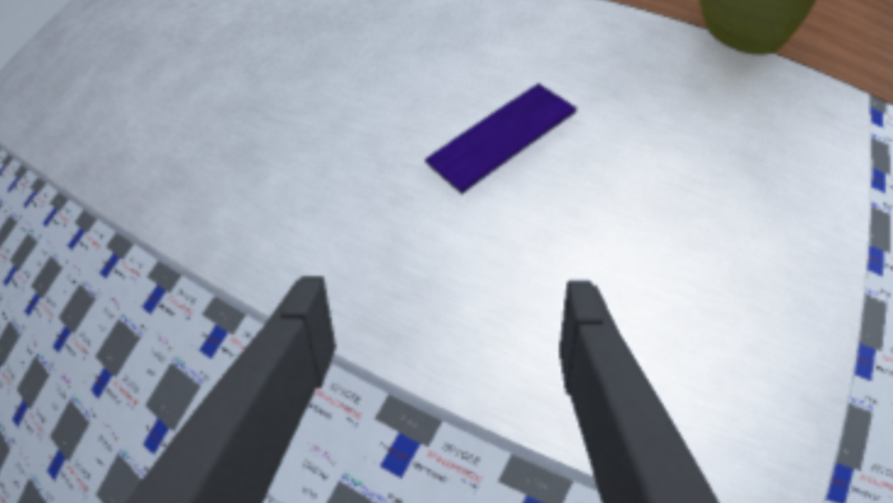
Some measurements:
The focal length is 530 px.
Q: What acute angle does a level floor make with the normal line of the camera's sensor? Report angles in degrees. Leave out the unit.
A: 56
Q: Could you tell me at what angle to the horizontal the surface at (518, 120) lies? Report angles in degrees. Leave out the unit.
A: 0
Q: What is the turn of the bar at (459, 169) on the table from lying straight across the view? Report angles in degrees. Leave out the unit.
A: 38
